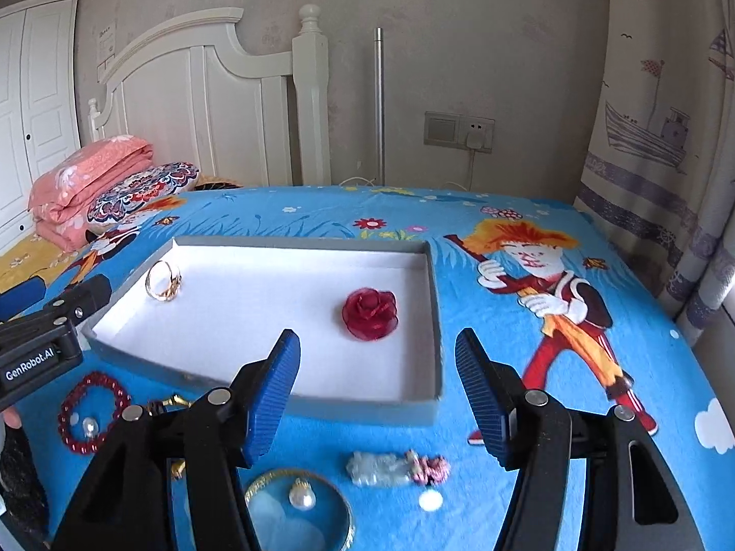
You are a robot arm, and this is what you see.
Prompt: For the red rose located at 370,312, is its width over 9 centimeters?
Response: No.

Prompt: For my depth test, please say which of the red rose located at 370,312 and the blue cartoon cloth located at 588,288 is the farther object. Reply in plain English.
Response: It's the blue cartoon cloth.

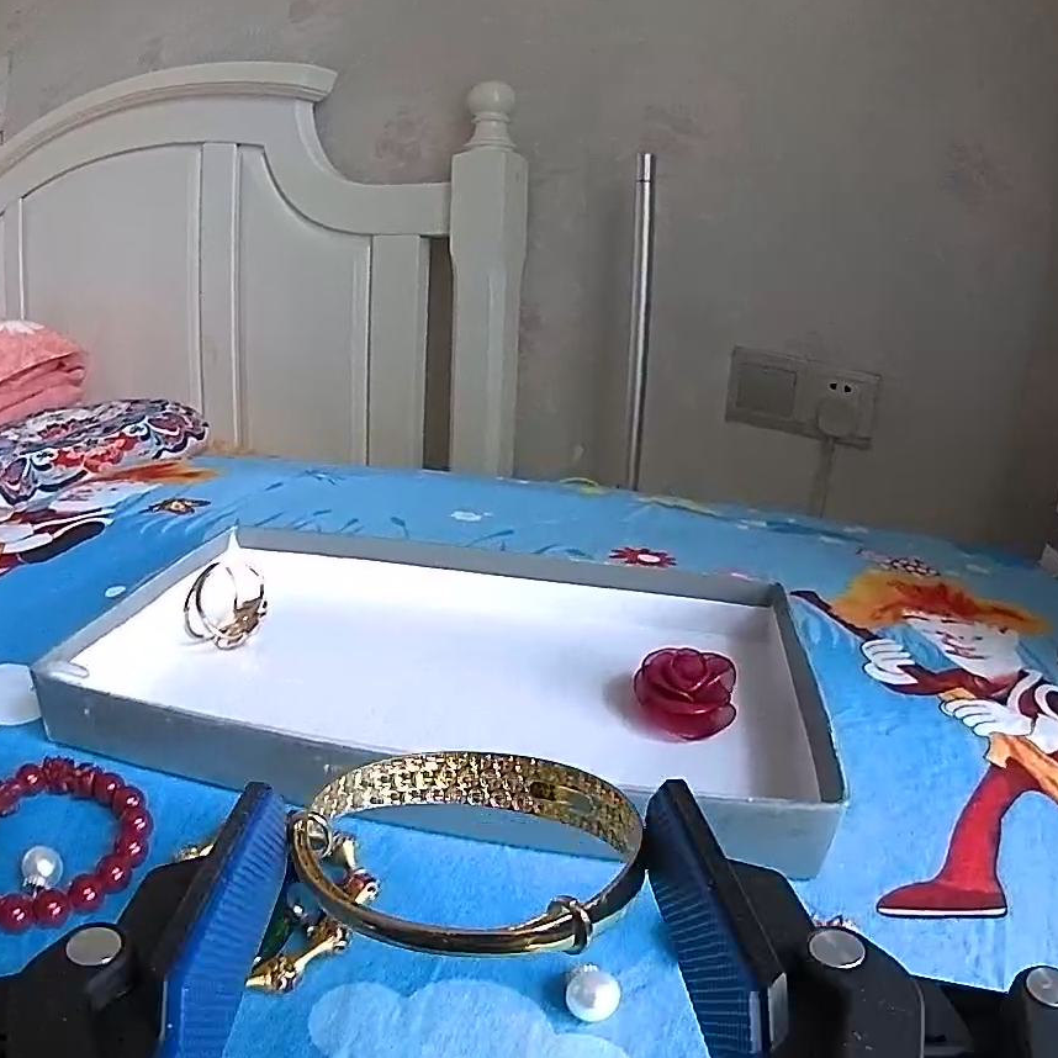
Prompt: For my depth test, please say which of the pearl located at 587,985 and the red rose located at 683,691 is the farther object. Reply in plain English.
Response: It's the red rose.

